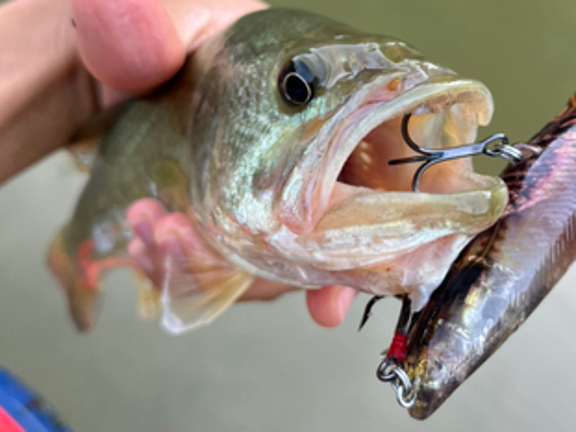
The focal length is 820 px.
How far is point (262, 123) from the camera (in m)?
0.178
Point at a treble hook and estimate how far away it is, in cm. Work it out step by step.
Location: (454, 152)
Edge pixels: (389, 160), (521, 151)
Size in the image = sqrt((521 - 389)^2 + (160 - 151)^2) = 132 px
Actual size: about 2.5 cm
Distance = focal length * actual size / size in the image = 820 * 2.5 / 132 = 15.5 cm
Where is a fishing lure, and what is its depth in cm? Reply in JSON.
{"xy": [519, 243], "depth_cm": 14.8}
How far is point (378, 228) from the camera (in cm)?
14.5
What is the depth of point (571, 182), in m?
0.152
